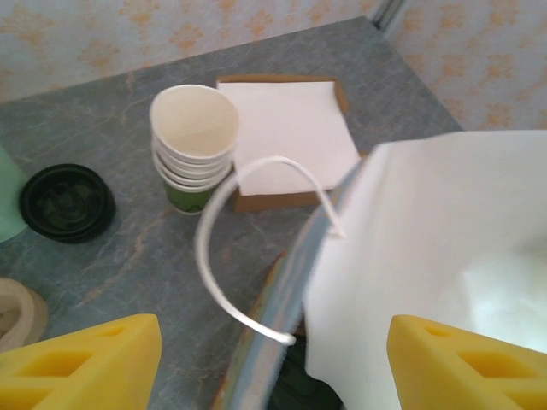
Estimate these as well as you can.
Estimate the camera's range to pixel (178, 120). A rough figure will do. approx. 36 centimeters
distance from pixel (247, 90) to pixel (425, 74)? A rough figure will do. approx. 48 centimeters
Determine the distance from pixel (514, 57) to pixel (209, 178). A rough figure will do. approx. 63 centimeters
